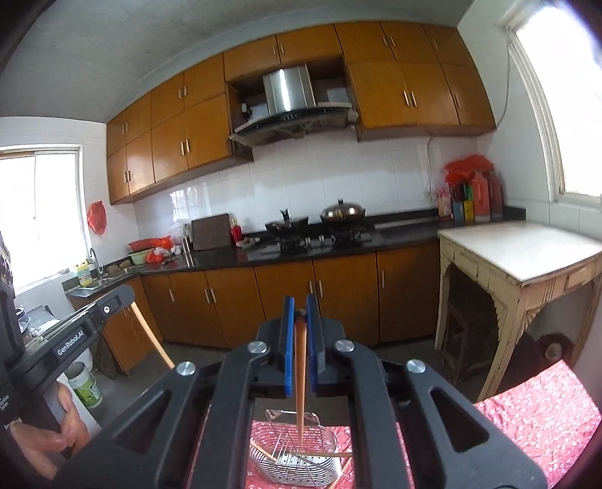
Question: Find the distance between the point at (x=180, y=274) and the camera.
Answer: Approx. 149.1 centimetres.

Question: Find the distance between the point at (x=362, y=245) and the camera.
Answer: Approx. 128.4 centimetres.

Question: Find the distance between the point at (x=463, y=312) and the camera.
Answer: Approx. 87.2 centimetres.

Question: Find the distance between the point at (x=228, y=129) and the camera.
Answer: Approx. 140.2 centimetres.

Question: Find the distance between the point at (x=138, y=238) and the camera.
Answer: Approx. 216.7 centimetres.

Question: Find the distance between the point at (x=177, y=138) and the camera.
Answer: Approx. 147.9 centimetres.

